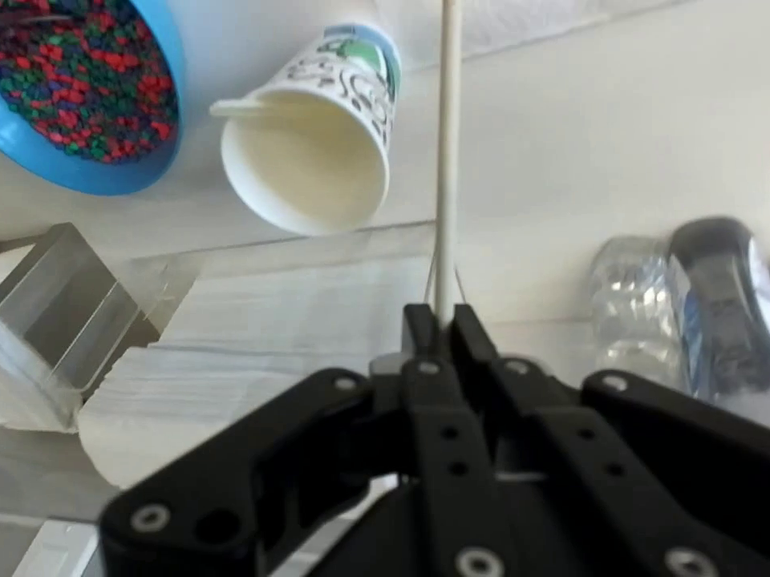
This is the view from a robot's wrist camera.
how wide would u say the cup is
a: 0.08 m
b: 0.15 m
Answer:
a
What is the depth value of the cup?
a: 0.55 m
b: 0.33 m
Answer:
b
